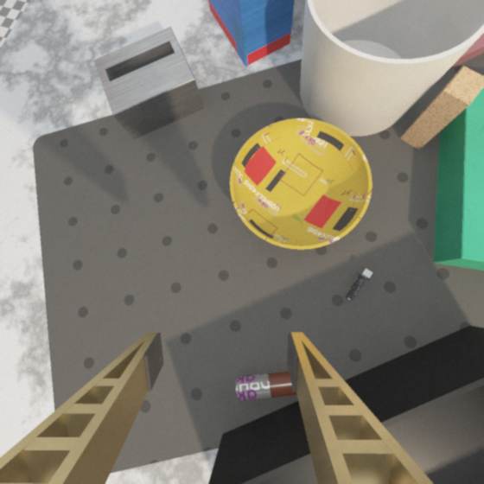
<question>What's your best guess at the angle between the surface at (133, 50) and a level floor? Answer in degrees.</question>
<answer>0 deg</answer>
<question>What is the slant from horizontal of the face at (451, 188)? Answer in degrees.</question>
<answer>90 deg</answer>
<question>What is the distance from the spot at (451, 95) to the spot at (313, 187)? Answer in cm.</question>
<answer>10 cm</answer>
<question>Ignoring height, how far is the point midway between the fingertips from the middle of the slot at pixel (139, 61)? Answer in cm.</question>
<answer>22 cm</answer>
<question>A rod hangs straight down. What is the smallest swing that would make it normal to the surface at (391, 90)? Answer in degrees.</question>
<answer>85 deg</answer>
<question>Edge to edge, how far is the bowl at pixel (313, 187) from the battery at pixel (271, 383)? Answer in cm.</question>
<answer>8 cm</answer>
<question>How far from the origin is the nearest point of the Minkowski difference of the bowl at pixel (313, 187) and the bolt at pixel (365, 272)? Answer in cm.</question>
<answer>3 cm</answer>
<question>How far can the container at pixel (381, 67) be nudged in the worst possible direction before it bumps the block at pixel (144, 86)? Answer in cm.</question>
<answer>8 cm</answer>
